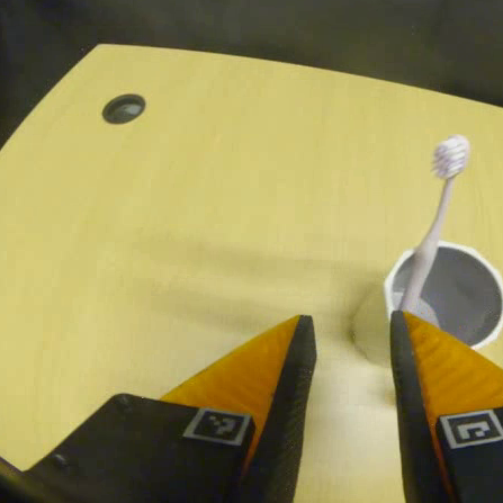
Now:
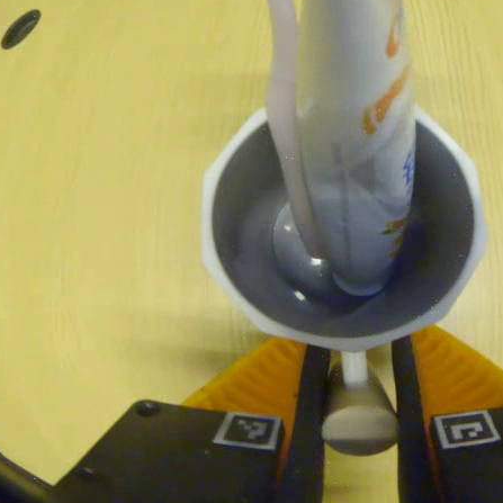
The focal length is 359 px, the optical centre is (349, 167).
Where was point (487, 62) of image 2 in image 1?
[491, 215]
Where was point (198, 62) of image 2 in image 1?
[301, 204]
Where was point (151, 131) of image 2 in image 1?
[269, 251]
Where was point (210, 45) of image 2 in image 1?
[309, 192]
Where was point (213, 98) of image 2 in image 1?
[315, 233]
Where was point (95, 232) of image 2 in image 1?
[221, 318]
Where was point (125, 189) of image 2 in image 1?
[249, 290]
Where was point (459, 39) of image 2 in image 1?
[473, 198]
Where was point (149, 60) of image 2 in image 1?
[260, 194]
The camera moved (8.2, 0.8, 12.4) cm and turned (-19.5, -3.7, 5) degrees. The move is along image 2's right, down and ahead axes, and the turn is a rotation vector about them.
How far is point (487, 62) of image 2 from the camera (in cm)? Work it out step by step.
Match in image 1: (491, 215)
Lens distortion: too large to triangulate
Depth by eye ≈ 26.2 cm
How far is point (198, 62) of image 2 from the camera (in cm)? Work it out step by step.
Match in image 1: (301, 204)
Lens distortion: too large to triangulate
Depth by eye ≈ 23.4 cm
